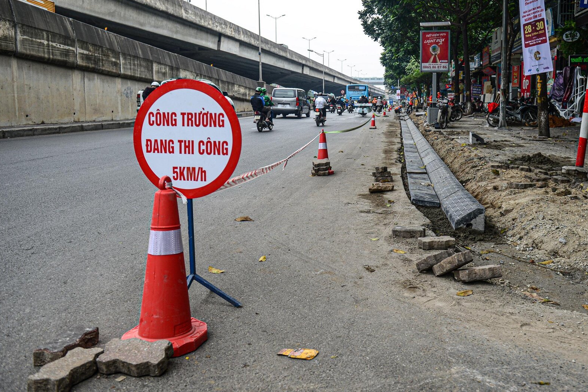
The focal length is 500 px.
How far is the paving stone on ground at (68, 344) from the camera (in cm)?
246.1
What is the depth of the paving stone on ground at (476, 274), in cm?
357.0
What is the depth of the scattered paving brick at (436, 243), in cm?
423.4
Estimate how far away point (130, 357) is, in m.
2.352
